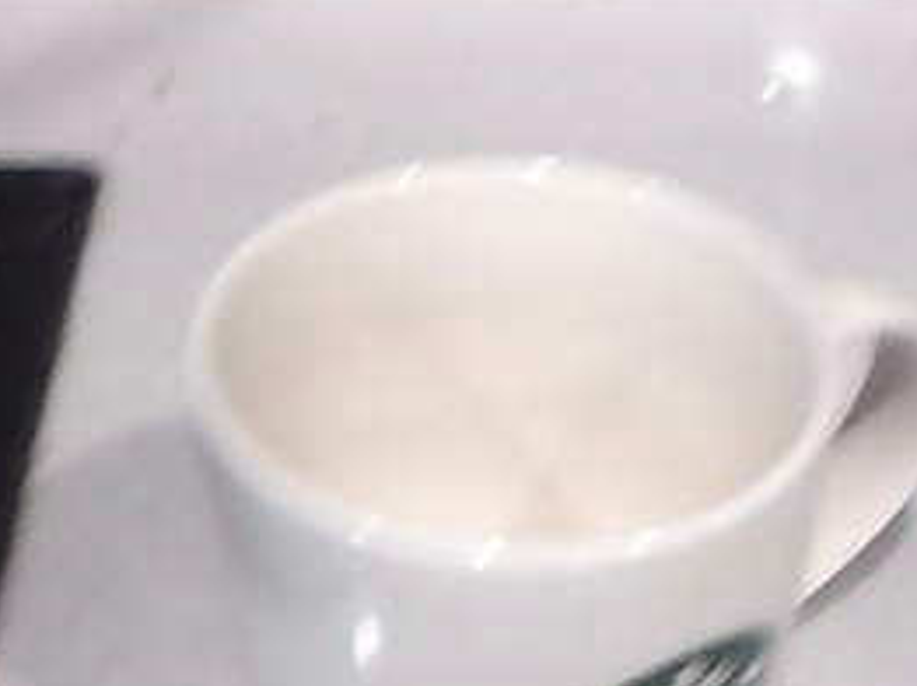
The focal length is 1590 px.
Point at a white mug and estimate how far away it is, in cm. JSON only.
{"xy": [544, 456], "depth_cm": 27.6}
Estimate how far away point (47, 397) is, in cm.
33.3
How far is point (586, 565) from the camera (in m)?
0.182
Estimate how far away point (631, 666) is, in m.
0.196
